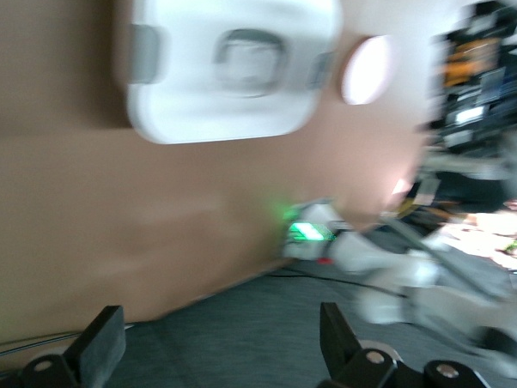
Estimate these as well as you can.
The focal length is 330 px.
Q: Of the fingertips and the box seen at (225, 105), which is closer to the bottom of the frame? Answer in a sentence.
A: The fingertips are closer to the bottom edge than the box seen at (225, 105).
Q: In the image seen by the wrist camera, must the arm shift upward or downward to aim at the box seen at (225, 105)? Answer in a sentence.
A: It has to go up to point at the box seen at (225, 105).
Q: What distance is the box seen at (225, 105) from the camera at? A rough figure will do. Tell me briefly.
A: Close to 50 cm.
